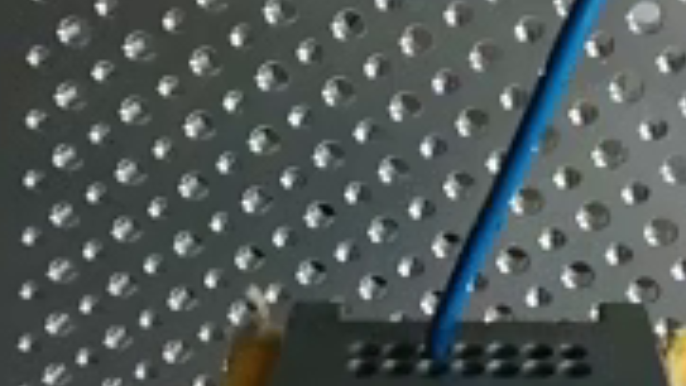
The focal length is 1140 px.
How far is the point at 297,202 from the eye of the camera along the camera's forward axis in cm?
34.8

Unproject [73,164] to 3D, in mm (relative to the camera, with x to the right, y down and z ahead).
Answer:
(-83, -9, 363)

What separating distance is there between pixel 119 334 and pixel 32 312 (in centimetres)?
2.9

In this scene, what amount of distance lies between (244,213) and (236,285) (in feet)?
0.083

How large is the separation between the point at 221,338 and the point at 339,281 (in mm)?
47

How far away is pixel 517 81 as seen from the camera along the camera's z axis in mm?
318

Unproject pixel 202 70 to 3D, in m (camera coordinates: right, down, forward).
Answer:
(-0.041, -0.036, 0.341)

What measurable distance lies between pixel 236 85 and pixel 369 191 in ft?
0.163

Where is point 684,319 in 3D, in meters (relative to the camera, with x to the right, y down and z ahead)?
(0.102, 0.038, 0.334)

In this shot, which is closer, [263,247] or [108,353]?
[263,247]

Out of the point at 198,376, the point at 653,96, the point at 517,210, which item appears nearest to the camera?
the point at 653,96

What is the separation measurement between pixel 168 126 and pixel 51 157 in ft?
0.134

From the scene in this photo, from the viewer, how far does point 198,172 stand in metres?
0.352

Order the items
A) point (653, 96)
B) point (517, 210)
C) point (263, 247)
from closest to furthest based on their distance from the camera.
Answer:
1. point (653, 96)
2. point (517, 210)
3. point (263, 247)

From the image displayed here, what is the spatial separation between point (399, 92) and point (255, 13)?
46mm

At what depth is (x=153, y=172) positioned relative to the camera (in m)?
0.355

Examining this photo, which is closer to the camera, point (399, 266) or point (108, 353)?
point (399, 266)

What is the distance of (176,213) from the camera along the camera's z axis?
0.360 meters

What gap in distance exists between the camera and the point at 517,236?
1.102ft

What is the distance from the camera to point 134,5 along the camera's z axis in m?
0.336

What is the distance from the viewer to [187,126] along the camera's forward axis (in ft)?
1.141

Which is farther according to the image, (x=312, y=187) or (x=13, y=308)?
(x=13, y=308)

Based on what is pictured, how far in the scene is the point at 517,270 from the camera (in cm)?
34.1
